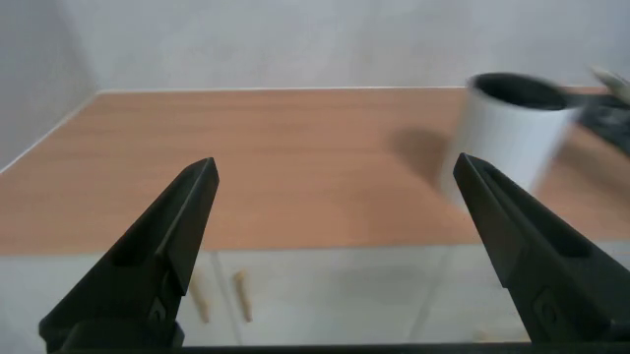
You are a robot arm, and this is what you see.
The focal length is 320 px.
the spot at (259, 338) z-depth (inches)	26.0
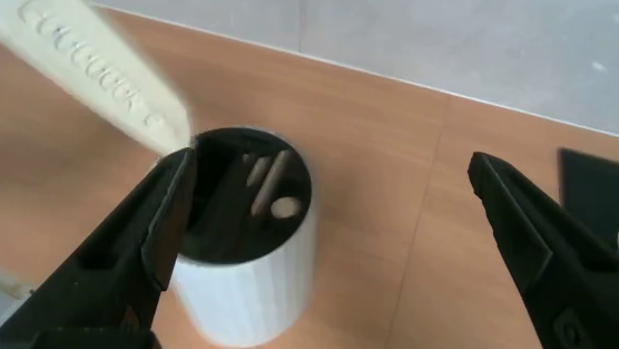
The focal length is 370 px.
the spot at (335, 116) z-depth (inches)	25.0
